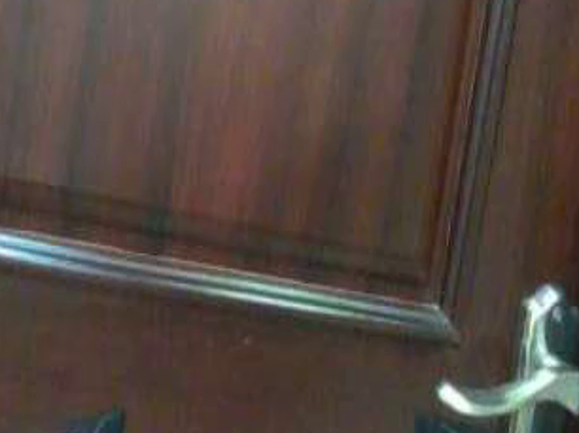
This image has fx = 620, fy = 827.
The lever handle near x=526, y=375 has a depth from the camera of 0.474 m.
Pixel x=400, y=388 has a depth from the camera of 0.466 m.
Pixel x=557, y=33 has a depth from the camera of 0.463 m.
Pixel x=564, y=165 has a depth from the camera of 0.473 m.
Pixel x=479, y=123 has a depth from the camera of 0.459 m.
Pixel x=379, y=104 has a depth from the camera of 0.446 m.
